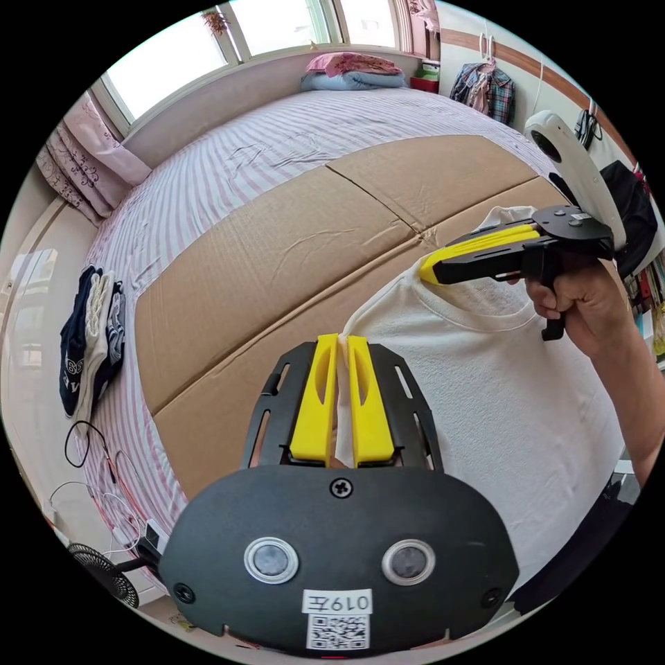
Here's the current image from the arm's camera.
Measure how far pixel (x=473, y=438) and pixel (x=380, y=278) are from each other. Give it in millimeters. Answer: 270 millimeters.
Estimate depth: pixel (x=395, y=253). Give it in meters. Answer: 0.294 meters.
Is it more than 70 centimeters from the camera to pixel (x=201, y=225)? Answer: No.
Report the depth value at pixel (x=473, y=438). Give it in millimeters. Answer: 204 millimeters.
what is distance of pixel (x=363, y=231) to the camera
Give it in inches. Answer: 12.2 inches.
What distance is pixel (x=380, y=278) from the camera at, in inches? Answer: 11.3 inches.
